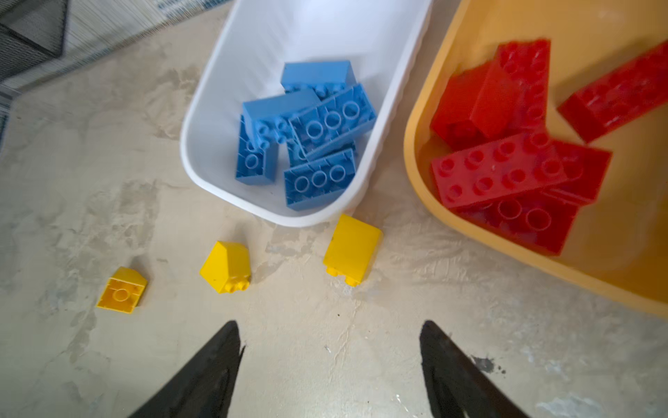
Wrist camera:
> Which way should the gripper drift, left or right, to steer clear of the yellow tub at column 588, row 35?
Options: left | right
left
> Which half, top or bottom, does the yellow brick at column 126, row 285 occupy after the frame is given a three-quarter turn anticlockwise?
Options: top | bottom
top
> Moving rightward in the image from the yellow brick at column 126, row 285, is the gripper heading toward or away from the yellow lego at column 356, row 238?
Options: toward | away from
toward
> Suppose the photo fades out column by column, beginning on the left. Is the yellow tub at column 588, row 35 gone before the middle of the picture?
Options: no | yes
no
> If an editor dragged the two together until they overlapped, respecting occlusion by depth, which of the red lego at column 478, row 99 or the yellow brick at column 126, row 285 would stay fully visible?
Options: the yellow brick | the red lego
the red lego
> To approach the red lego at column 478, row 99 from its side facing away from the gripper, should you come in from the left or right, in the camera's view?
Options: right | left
right
